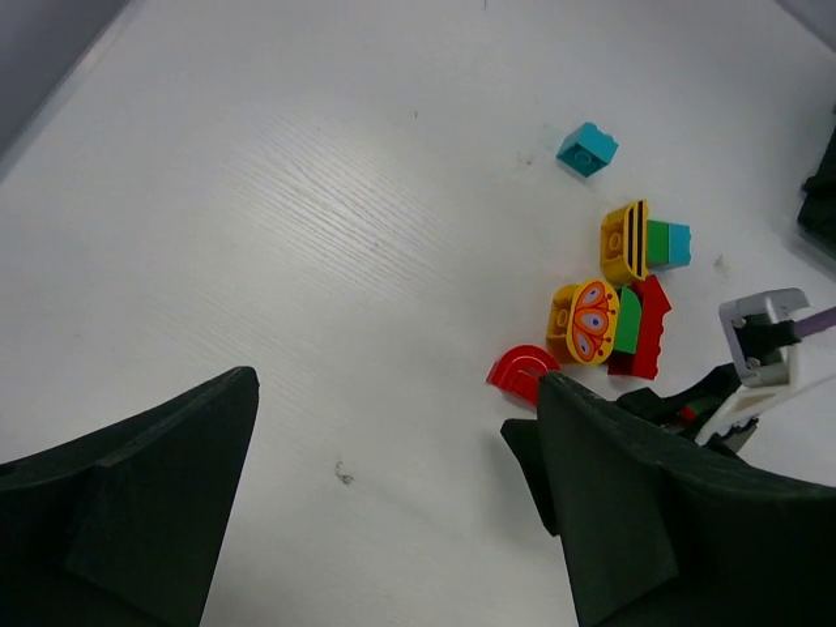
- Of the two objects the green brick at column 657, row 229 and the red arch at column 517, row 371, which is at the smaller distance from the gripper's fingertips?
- the red arch
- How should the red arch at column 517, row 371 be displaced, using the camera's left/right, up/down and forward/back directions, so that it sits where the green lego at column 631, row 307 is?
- right: 8.5cm, up: 4.7cm and forward: 0.3cm
